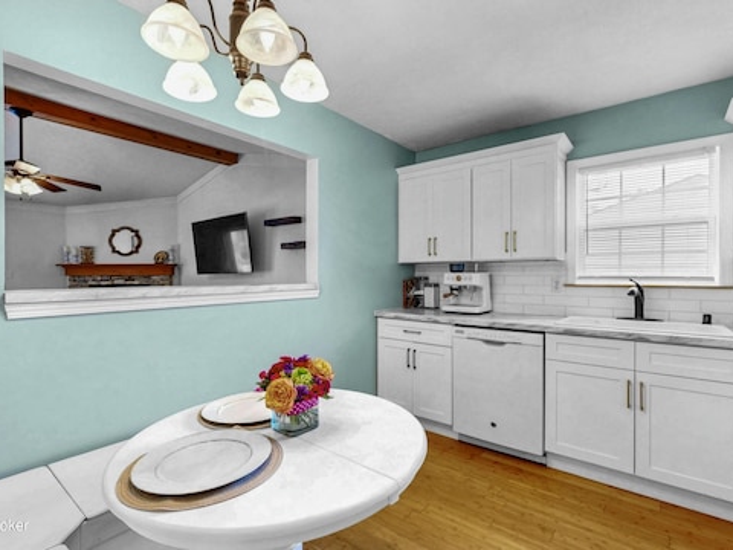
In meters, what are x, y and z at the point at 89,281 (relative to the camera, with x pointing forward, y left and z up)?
(6.10, 4.49, -0.11)

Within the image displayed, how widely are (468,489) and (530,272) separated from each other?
182 cm

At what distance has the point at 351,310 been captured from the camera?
3192 mm

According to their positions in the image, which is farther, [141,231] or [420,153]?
[141,231]

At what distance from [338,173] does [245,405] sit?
6.88ft

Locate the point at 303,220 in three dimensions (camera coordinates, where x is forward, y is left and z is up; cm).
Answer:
(416, 71, 61)

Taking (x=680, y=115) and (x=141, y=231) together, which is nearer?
(x=680, y=115)

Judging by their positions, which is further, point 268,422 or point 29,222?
point 29,222

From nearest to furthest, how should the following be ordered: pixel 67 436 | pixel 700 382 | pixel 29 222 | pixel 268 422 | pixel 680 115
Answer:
pixel 268 422 → pixel 67 436 → pixel 700 382 → pixel 680 115 → pixel 29 222

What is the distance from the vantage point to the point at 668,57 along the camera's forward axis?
2.20m

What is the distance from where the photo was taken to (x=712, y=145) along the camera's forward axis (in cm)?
246

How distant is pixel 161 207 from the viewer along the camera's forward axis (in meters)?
6.16

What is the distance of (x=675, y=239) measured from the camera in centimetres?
264

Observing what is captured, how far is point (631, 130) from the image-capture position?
2751mm

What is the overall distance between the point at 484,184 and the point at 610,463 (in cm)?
217

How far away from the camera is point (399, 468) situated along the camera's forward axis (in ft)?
3.26

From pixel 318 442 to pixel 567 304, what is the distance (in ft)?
8.52

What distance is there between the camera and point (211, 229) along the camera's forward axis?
5.02 metres

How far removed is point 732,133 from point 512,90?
1433mm

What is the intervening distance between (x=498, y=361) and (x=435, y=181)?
5.54 feet

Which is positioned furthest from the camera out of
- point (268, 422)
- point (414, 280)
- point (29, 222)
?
point (29, 222)

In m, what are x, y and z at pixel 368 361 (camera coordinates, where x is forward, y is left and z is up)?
(3.33, -0.02, -0.77)

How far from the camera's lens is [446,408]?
117 inches
